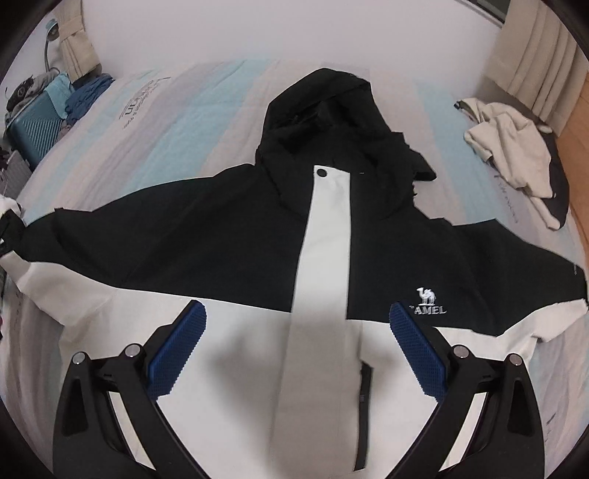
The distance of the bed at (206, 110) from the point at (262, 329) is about 497 mm.
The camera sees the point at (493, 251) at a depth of 232 mm.
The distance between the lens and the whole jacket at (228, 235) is 255 mm.
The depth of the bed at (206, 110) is 451 mm.
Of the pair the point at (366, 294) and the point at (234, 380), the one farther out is the point at (366, 294).
